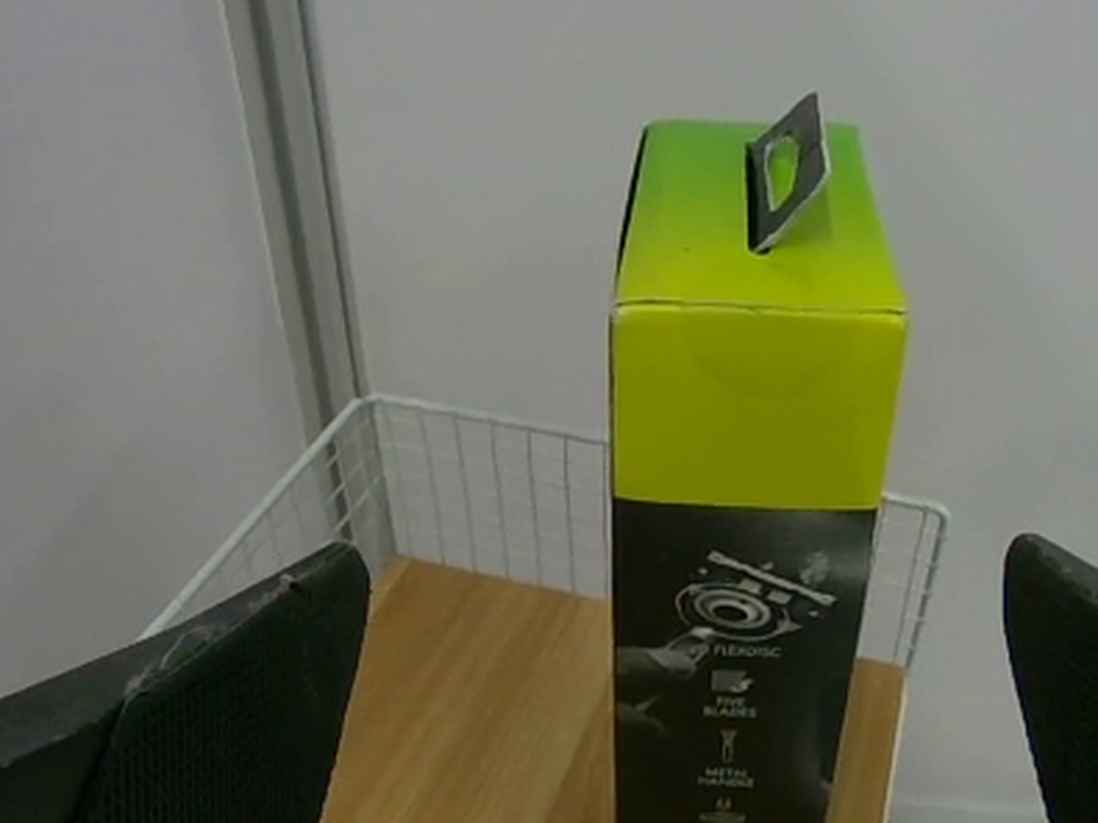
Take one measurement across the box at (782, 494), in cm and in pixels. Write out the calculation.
Real span ≈ 5.3 cm
Opposite edges: (612, 494), (879, 494)
Span in pixels = 879 - 612 = 267 px
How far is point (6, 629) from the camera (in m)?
0.383
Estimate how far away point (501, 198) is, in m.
0.552
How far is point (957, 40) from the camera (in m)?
0.495
